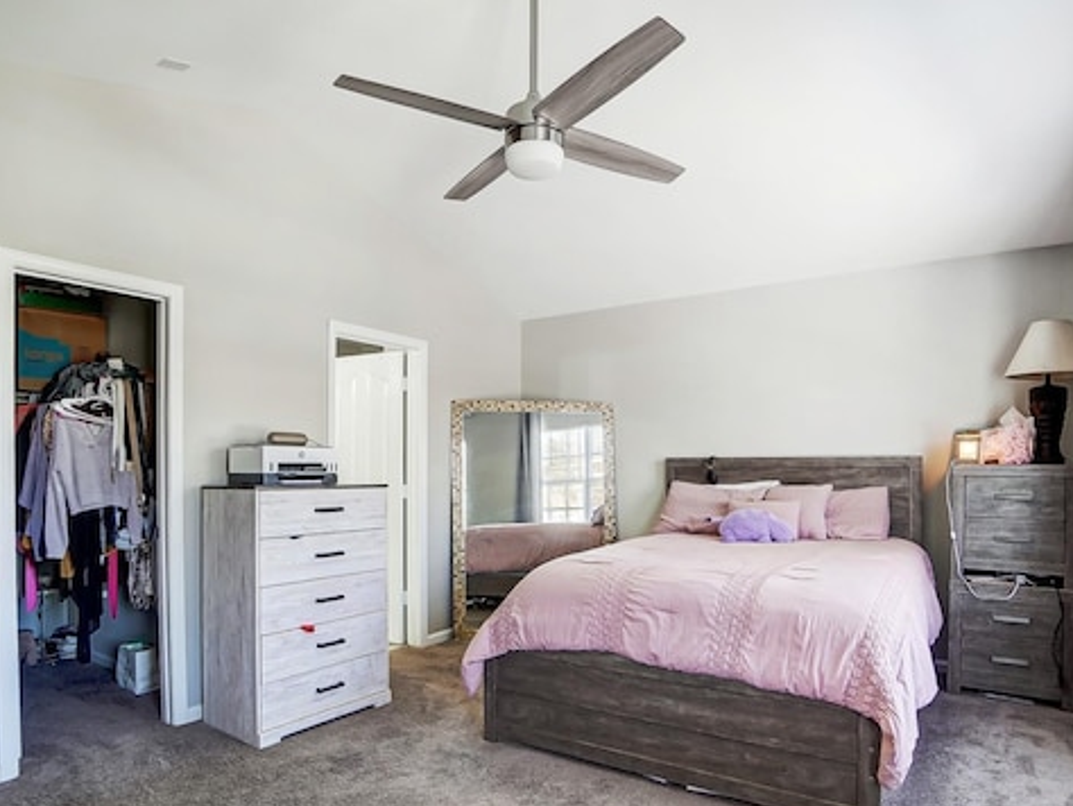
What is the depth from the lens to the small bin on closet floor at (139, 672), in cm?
378.9
